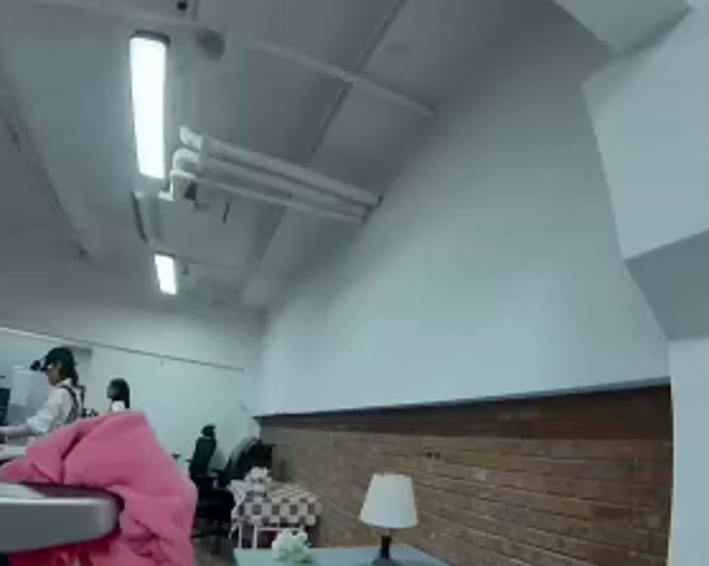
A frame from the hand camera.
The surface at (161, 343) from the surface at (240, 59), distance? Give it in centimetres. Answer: about 404.7cm
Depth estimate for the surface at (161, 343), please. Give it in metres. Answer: about 4.940m
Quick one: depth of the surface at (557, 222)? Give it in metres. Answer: about 1.102m
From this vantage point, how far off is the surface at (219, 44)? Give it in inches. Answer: about 64.8in
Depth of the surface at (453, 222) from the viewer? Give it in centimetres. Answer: about 163.9cm
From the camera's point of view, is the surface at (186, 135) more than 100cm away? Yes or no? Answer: yes
